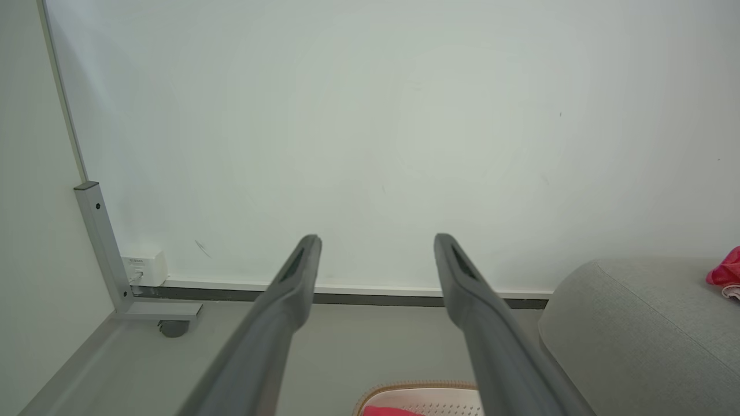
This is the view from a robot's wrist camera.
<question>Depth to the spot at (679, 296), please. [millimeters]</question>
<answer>456 mm</answer>
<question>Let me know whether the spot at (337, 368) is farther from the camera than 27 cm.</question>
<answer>yes</answer>
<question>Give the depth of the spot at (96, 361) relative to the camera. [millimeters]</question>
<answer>603 mm</answer>
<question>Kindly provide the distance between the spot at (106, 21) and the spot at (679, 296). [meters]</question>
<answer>1.187 m</answer>
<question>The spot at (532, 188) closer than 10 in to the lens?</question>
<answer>no</answer>
